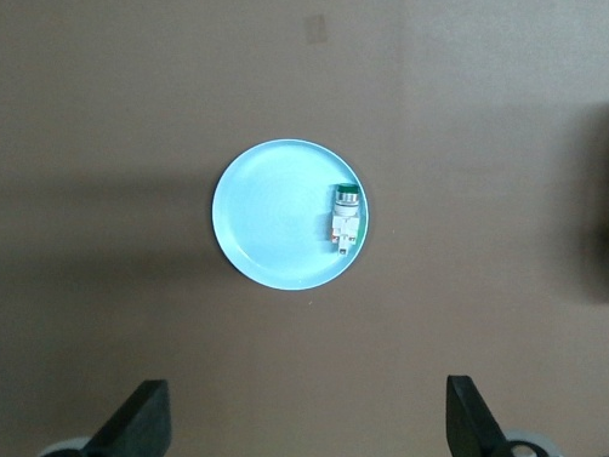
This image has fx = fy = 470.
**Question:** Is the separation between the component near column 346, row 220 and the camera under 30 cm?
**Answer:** No

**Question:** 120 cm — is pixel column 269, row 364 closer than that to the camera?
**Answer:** Yes

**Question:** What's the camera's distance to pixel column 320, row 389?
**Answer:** Approximately 64.0 cm

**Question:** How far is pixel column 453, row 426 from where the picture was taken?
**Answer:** Approximately 13.9 cm

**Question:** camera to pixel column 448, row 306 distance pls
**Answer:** Approximately 59.4 cm

